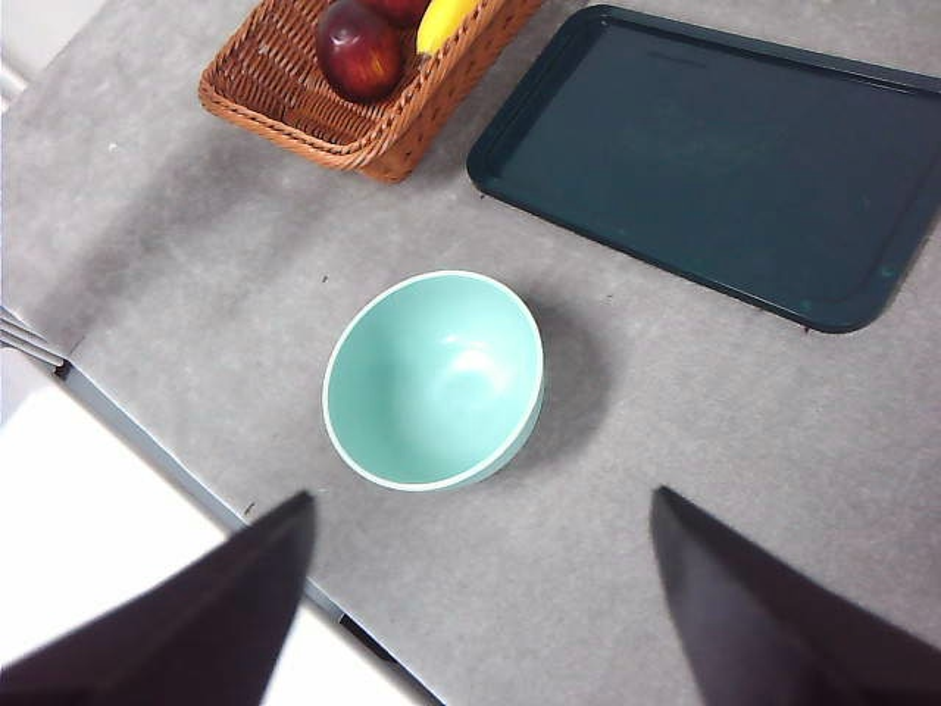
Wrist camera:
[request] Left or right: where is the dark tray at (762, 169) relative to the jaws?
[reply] right
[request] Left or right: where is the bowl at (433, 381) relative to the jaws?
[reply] left
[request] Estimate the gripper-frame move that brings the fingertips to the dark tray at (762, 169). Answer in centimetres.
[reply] right: 16 centimetres, up: 3 centimetres and forward: 29 centimetres
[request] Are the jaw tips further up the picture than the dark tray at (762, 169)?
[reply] no
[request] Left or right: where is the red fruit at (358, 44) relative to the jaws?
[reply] left
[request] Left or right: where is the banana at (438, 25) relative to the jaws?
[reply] left
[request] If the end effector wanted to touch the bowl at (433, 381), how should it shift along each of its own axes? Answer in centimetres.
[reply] left: 3 centimetres, down: 9 centimetres and forward: 25 centimetres
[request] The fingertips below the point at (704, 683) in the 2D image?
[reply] no
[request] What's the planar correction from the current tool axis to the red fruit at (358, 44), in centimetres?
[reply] left: 9 centimetres and up: 10 centimetres
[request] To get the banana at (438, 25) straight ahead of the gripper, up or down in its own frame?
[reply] up
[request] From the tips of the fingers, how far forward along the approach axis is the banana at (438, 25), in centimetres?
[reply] 40 centimetres
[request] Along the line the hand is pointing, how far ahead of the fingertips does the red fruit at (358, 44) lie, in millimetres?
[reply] 414 millimetres
